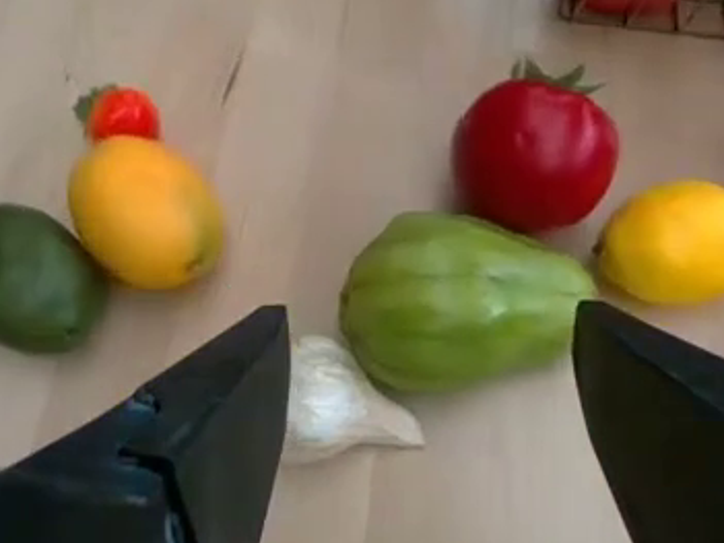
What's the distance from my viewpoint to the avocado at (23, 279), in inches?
approximately 10.2 in
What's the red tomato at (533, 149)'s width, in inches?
approximately 2.6 in
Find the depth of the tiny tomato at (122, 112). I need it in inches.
approximately 12.2 in
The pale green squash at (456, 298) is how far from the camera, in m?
approximately 0.244 m
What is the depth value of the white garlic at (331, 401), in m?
approximately 0.244 m
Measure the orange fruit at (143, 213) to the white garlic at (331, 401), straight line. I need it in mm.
approximately 104 mm
